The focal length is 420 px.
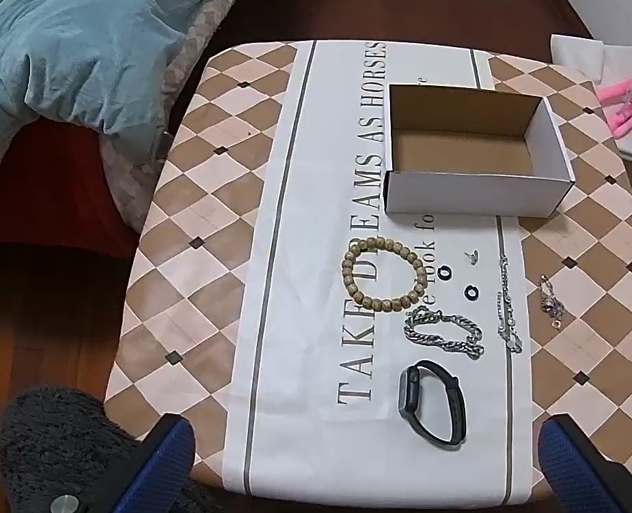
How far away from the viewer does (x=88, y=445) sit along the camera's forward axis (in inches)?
11.09

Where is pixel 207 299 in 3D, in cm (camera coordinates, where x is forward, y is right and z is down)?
(39.7, -10.6, 4.1)

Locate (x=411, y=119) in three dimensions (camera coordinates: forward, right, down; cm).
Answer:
(44.7, 10.4, -15.7)

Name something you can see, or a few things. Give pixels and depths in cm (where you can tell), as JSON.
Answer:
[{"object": "counter", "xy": [197, 269], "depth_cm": 41.3}, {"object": "silver chain bracelets", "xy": [442, 335]}, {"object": "black watch", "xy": [432, 403], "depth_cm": 33.3}, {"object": "wooden bead bracelet", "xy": [380, 278]}, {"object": "open cardboard box", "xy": [477, 148], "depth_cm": 44.4}]

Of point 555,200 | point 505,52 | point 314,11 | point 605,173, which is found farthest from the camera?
point 314,11

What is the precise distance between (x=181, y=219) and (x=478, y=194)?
308mm

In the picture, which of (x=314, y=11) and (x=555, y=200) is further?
(x=314, y=11)

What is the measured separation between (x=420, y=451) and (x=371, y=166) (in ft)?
0.962

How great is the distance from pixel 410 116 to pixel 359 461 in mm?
359

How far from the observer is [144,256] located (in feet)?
1.401

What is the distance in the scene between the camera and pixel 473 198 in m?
0.381

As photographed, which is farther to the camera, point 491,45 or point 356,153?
point 491,45

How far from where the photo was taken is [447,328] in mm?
360

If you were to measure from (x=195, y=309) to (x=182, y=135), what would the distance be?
0.236 metres

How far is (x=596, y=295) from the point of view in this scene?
355 mm

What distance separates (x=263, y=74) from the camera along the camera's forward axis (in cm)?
53.5

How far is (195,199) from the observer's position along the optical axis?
45.1 cm

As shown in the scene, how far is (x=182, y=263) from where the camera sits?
41.7cm
